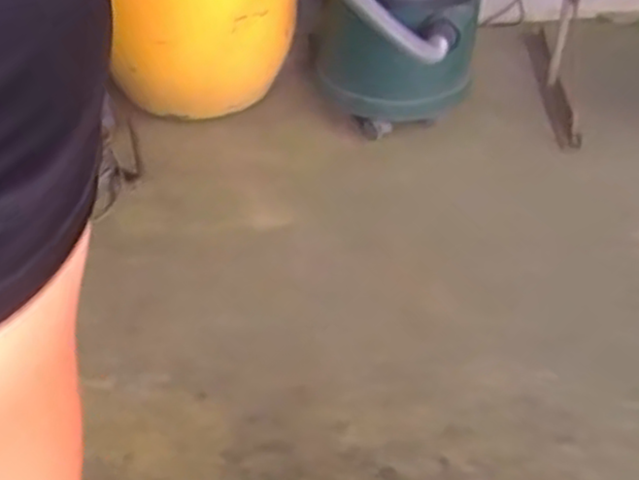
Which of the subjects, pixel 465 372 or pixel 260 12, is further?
pixel 260 12

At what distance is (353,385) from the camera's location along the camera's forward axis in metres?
1.23

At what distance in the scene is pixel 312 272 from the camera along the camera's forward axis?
1.46m

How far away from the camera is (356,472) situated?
3.625 ft

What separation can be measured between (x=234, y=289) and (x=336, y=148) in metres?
0.46

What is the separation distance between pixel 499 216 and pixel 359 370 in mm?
554

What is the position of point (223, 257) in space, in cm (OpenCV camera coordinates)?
(-18.2, 3.1, 146.0)

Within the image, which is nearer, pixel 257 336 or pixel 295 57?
pixel 257 336

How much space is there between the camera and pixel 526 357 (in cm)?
130.8

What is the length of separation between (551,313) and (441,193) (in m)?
0.37

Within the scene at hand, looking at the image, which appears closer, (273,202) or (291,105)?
(273,202)

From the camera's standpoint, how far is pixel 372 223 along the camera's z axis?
1.57 m

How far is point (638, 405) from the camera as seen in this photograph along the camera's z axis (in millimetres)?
1221

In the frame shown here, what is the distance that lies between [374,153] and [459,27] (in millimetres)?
328

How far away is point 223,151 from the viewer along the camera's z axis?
165.5cm

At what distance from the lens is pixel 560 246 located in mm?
1568

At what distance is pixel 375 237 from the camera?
155.1 cm

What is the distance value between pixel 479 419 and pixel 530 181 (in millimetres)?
657

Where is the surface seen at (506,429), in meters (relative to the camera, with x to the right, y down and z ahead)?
(0.274, 0.277, 1.197)

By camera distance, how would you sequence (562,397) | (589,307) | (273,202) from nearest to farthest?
(562,397), (589,307), (273,202)

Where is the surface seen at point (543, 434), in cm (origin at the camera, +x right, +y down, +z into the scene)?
(32.5, 28.1, 118.8)

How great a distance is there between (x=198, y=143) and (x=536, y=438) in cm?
89.8

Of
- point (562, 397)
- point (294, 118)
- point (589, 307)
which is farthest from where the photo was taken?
point (294, 118)
